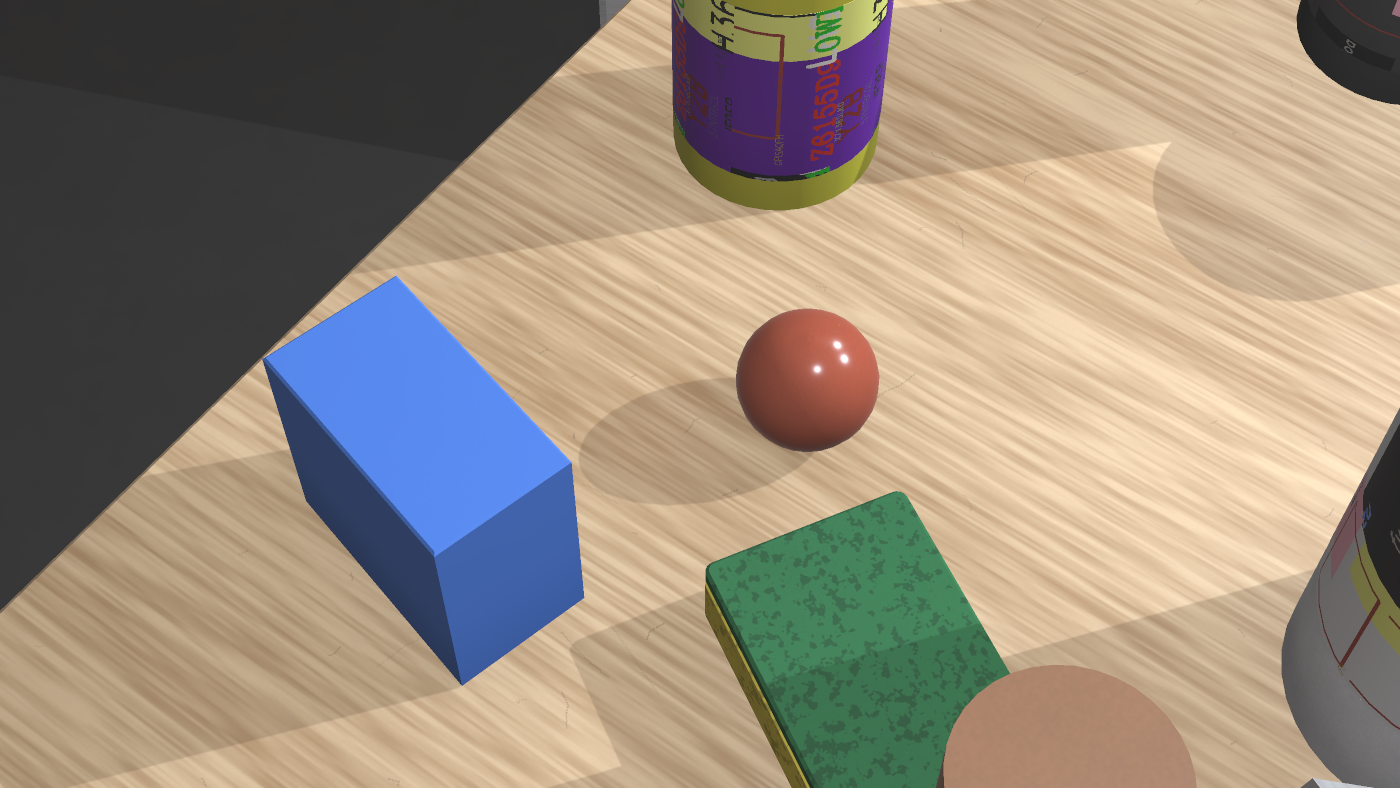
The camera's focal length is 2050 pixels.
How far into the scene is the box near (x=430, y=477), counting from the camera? 20.8 in
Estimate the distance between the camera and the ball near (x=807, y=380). 23.2 in
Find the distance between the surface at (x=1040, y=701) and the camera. 9.8 in
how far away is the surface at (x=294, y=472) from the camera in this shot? 24.3 in
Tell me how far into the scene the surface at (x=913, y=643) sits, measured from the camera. 21.9 in
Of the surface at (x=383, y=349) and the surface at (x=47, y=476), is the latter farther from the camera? yes
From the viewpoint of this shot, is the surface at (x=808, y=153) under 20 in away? no
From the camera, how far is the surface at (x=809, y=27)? 23.8 in
